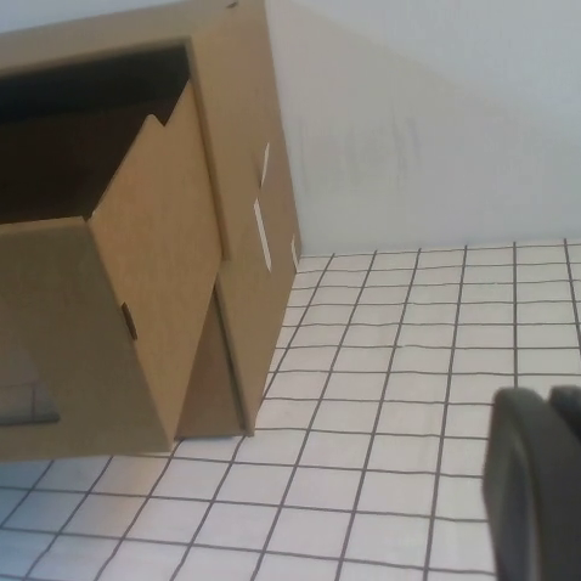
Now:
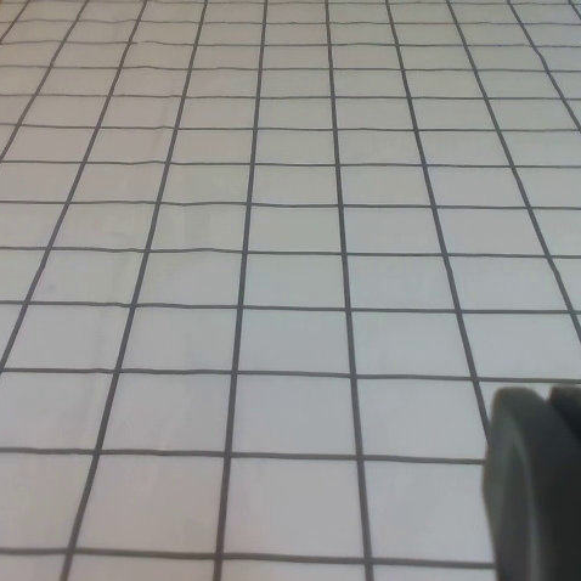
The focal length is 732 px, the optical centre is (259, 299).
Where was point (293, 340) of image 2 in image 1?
out of view
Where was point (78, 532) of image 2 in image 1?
out of view
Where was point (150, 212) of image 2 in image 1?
[425, 526]
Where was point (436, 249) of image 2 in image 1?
out of view
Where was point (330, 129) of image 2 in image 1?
out of view
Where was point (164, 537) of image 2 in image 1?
out of view
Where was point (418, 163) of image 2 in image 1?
out of view
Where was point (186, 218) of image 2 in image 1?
[459, 535]
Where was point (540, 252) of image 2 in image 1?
out of view
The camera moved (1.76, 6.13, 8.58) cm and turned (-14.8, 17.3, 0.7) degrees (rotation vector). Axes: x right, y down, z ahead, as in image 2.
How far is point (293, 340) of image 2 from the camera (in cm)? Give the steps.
Match in image 1: out of view, so can't triangulate
Depth by eye ≈ 30.9 cm
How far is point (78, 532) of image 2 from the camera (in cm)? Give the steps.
Match in image 1: out of view, so can't triangulate
Depth by eye ≈ 24.6 cm
